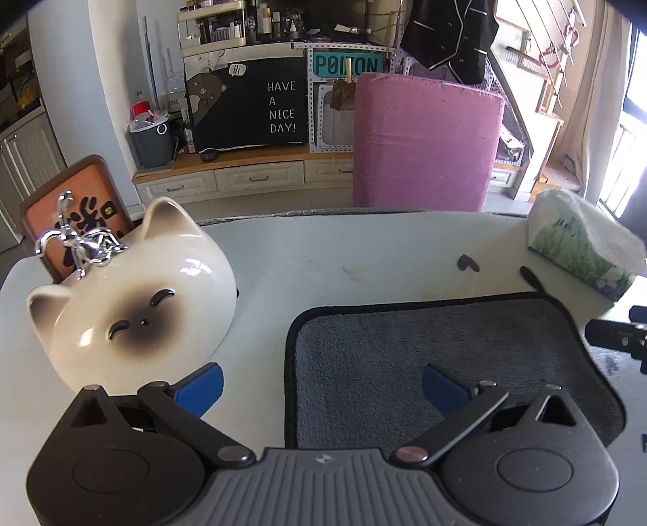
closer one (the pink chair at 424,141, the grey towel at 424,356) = grey towel
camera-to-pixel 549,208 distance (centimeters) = 28.3
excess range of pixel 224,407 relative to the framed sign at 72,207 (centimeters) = 6.5
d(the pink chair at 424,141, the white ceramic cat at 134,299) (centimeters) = 135.2
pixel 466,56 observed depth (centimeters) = 95.6
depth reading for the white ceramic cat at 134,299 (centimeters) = 15.8
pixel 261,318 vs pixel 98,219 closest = pixel 98,219
